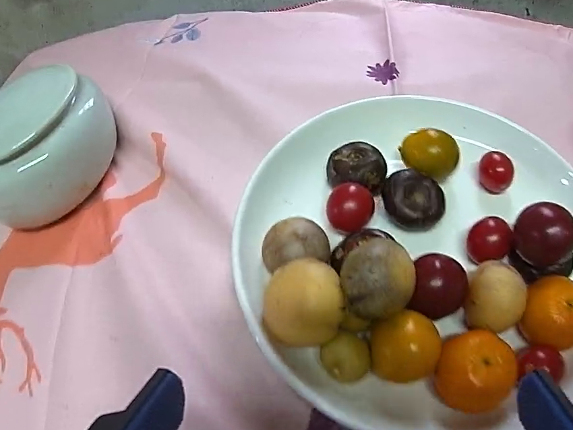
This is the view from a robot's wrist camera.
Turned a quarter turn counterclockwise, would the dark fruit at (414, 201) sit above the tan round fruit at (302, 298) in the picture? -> yes
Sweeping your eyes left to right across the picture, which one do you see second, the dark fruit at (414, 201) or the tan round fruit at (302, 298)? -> the dark fruit
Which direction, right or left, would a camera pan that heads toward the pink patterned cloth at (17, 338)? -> left
